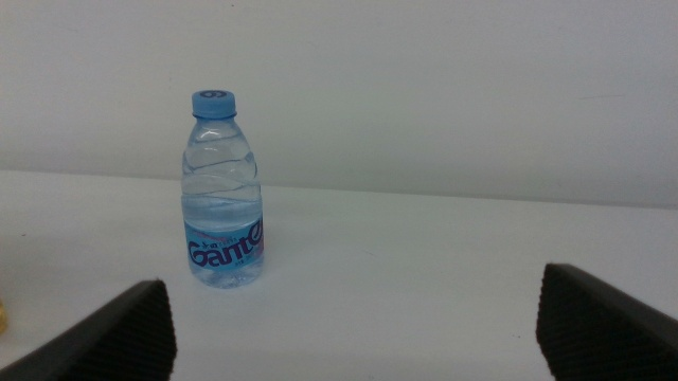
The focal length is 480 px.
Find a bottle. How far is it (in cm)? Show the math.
Location: (222, 210)
Opposite edges: (210, 90), (230, 287)
Span in the image = √((230 − 210)² + (287 − 90)²) = 198 px
True span ≈ 17.1 cm
Distance = focal length × true span / span in the image = 480 × 17.1 / 198 = 41.5 cm
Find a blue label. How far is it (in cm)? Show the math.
Location: (225, 250)
Opposite edges: (188, 247), (263, 243)
Span in the image = √((263 − 188)² + (247 − 243)²) = 75 px
True span ≈ 6.5 cm
Distance = focal length × true span / span in the image = 480 × 6.5 / 75 = 41.6 cm
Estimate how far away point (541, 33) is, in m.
0.56
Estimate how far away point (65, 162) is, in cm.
65.9
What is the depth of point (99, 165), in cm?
65.9
